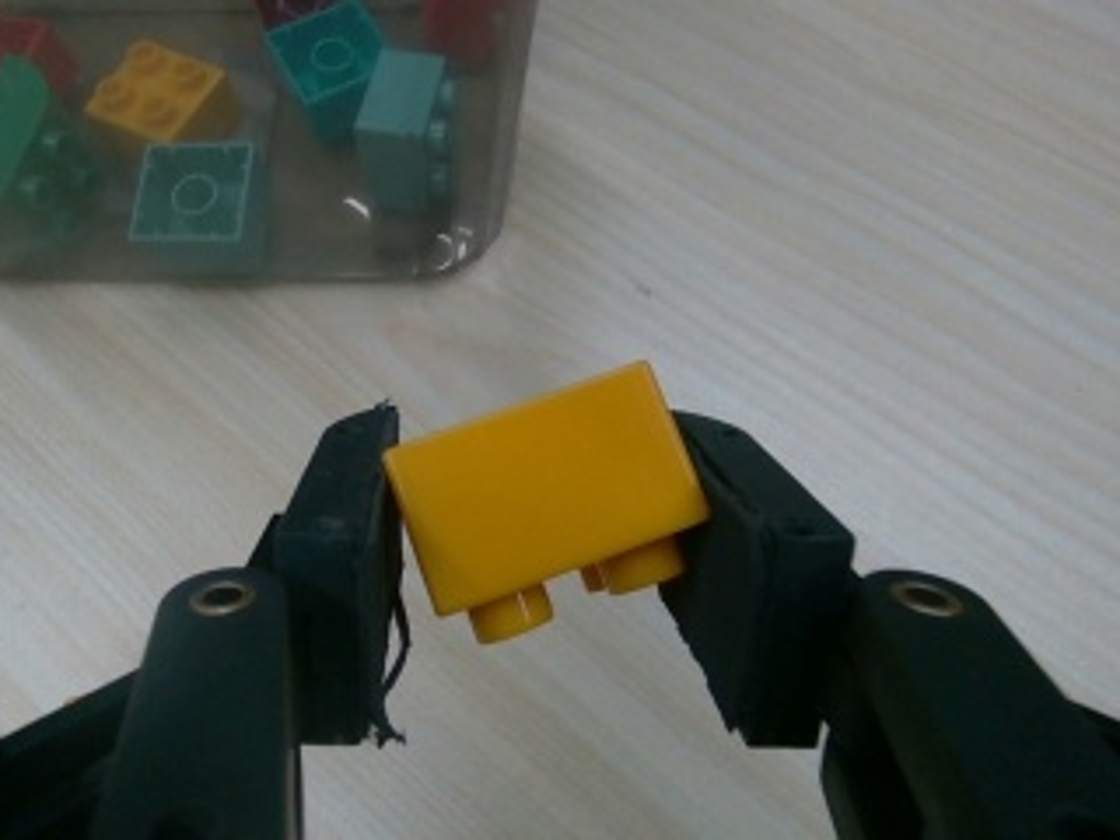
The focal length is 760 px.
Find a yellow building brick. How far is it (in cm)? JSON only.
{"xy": [547, 484], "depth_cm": 8.4}
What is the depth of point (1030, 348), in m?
0.215
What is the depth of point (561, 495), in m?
0.084
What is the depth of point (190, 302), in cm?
23.1
